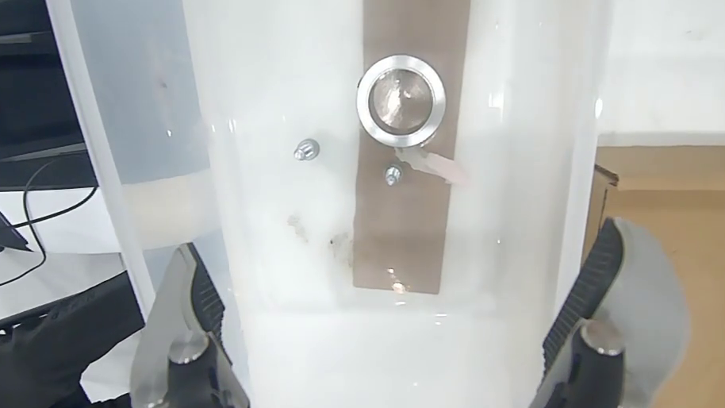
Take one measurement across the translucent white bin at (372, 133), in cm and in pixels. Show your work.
Physical span ~ 25.6 cm
Opposite edges: (86, 133), (595, 133)
Apparent span = 595 - 86 = 509 px
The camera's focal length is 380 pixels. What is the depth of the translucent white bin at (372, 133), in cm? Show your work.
Distance from the camera = focal length * physical span / apparent span = 380 * 25.6 / 509 = 19.1 cm
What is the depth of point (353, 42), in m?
0.21
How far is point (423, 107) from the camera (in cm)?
22.1
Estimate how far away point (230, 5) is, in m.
0.21
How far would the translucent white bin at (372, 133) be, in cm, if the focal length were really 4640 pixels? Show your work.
Distance from the camera = focal length * physical span / apparent span = 4640 * 25.6 / 509 = 233.4 cm
